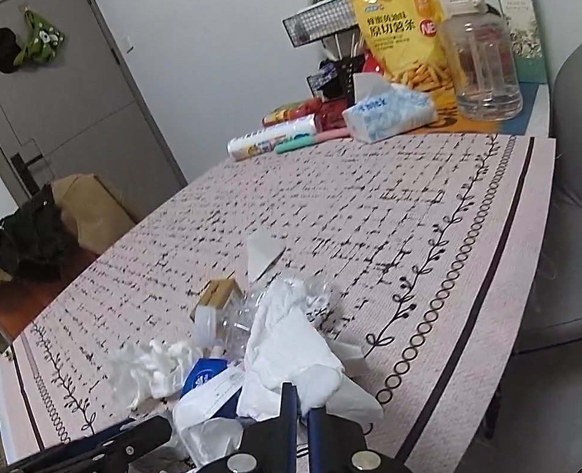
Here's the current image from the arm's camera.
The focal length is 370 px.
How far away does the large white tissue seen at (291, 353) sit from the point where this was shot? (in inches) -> 5.6 in
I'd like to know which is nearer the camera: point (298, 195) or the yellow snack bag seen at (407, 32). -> point (298, 195)
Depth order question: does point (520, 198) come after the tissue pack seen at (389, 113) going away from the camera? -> no
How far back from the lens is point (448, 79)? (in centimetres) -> 63.1 cm
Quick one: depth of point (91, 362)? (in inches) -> 13.6 in
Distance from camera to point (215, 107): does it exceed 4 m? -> no
